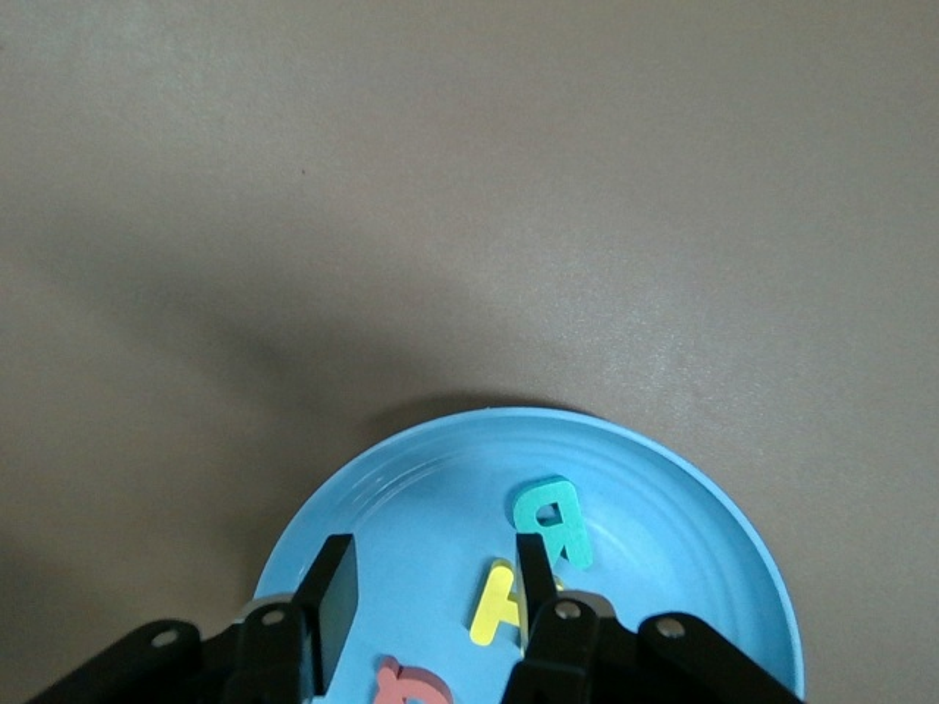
In a straight line, how far is the blue plate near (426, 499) from the fingertips? Report lengths in cm.
5.0 cm
